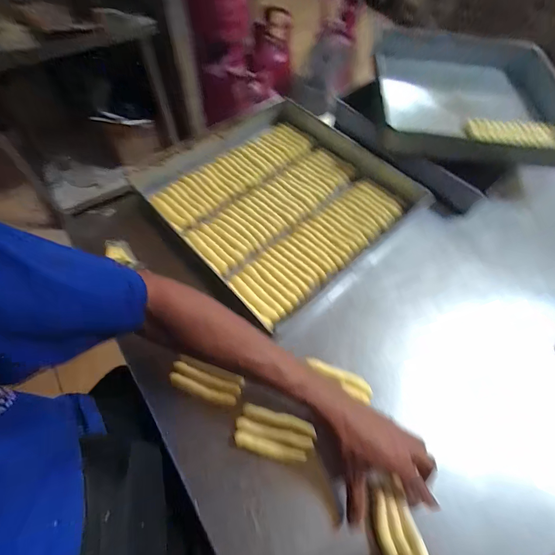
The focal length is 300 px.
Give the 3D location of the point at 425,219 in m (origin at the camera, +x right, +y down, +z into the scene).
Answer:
(0.279, -0.110, 0.566)

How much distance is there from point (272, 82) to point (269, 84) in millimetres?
60

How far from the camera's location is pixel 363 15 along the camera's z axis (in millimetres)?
2136

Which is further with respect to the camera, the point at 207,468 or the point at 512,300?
the point at 512,300

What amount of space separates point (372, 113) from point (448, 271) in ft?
1.557

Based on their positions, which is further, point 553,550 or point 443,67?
point 443,67

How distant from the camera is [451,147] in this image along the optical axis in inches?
24.06

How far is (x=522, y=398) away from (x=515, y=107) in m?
0.950

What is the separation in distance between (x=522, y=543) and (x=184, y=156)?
32.28 inches

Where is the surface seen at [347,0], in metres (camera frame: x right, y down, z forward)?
(0.477, -1.896, 2.059)

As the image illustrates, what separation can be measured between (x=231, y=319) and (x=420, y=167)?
54.9cm

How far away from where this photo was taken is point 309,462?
0.387 meters

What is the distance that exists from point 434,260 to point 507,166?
0.257m

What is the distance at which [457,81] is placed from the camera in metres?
0.937

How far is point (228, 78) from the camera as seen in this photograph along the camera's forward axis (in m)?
1.707

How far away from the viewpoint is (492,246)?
0.578m

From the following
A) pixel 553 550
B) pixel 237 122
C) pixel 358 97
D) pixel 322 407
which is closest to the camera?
pixel 322 407

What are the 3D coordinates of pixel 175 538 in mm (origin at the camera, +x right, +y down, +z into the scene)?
(-116, 298, 344)

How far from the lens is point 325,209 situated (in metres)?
0.612

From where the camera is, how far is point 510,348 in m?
0.507

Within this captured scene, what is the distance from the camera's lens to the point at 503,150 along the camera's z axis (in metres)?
0.597

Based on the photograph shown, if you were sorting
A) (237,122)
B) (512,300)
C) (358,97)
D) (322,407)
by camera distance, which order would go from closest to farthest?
1. (322,407)
2. (512,300)
3. (237,122)
4. (358,97)

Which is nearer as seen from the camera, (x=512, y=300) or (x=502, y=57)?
(x=512, y=300)
